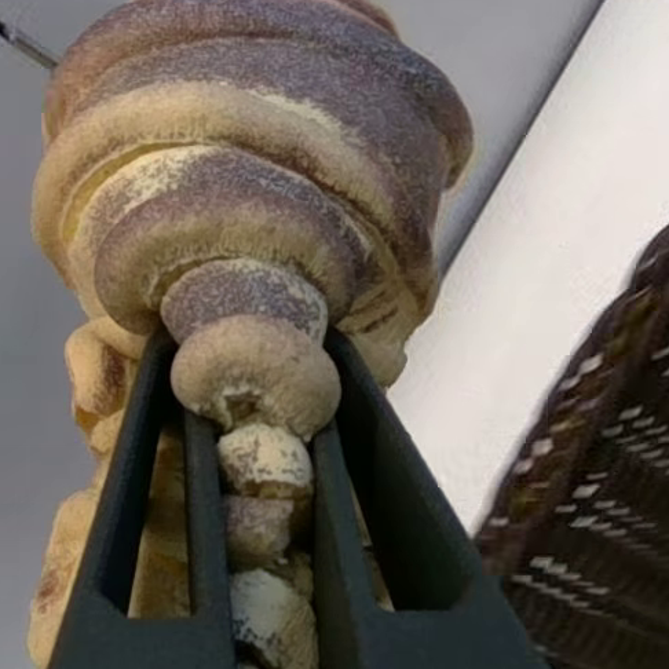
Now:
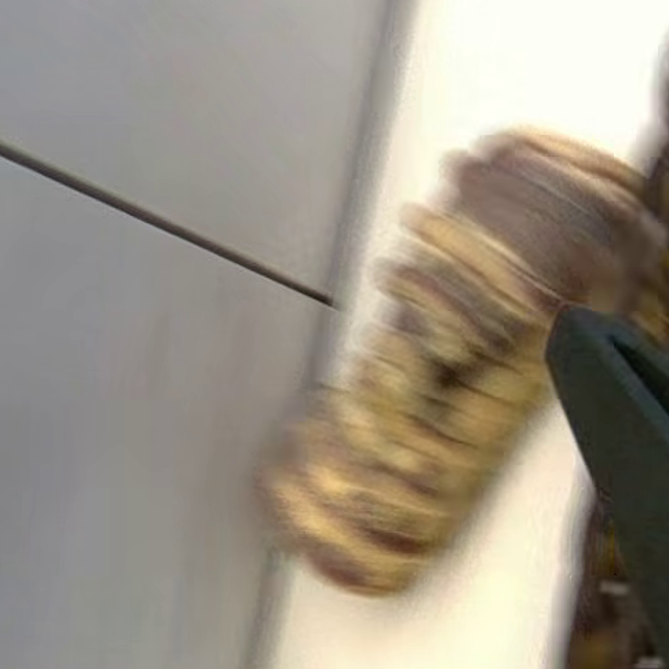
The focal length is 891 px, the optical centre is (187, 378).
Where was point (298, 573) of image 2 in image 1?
hidden
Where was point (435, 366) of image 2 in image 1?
moved
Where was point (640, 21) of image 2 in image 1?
out of view
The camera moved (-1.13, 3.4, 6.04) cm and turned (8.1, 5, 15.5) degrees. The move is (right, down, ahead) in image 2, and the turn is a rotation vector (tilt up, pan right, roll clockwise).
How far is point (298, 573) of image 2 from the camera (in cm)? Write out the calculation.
Same point in image 1: hidden, so can't triangulate
Depth ≈ 35.5 cm
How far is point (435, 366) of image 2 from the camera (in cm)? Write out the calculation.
Same point in image 1: it moved, so can't triangulate
Depth ≈ 29.7 cm
